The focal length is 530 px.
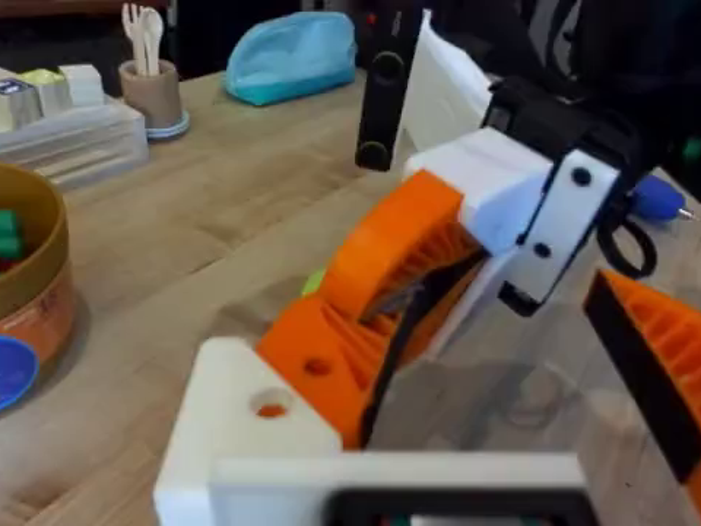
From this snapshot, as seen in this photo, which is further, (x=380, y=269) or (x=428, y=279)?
(x=428, y=279)

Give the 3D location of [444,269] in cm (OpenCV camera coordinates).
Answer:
(3.6, 0.3, 20.3)

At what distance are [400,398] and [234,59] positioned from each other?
1.625 ft

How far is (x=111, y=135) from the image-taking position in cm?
50.7

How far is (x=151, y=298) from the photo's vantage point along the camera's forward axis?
0.392 metres

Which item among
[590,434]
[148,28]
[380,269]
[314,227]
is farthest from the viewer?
[148,28]

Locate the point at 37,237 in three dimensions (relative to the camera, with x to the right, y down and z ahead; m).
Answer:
(-0.200, -0.016, 0.336)

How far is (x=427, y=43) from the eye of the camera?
0.951 ft

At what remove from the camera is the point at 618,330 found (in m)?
0.155

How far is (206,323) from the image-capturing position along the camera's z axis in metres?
0.381

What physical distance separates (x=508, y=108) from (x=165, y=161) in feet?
1.377

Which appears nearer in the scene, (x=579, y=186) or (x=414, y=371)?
(x=579, y=186)

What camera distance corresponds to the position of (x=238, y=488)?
0.317 feet

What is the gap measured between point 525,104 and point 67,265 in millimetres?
259

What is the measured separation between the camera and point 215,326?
37.9cm

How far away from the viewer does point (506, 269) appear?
0.235 metres

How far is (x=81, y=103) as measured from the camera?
0.502 metres

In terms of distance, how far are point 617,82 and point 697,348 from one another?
16.6 centimetres

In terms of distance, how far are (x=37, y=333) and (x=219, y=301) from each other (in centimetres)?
13.6

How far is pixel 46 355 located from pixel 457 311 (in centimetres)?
23.5

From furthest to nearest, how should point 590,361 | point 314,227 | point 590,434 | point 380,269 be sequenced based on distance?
point 314,227
point 590,361
point 590,434
point 380,269

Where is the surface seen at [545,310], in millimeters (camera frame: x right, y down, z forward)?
(165, 40, 455)

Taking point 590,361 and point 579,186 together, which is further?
point 590,361
